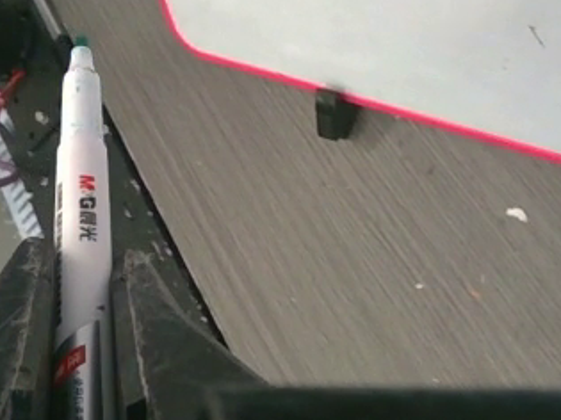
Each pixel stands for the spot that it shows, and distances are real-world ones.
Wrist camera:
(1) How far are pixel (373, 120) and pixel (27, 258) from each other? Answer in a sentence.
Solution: The Euclidean distance from pixel (373, 120) to pixel (27, 258) measures 35.8 cm.
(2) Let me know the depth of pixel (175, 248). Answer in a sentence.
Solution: The scene depth at pixel (175, 248) is 53.9 cm.
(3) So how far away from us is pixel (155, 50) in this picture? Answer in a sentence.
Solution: The estimated depth of pixel (155, 50) from the camera is 55.8 cm.
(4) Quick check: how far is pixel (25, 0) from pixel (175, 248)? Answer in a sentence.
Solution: From pixel (25, 0) to pixel (175, 248) it is 27.0 cm.
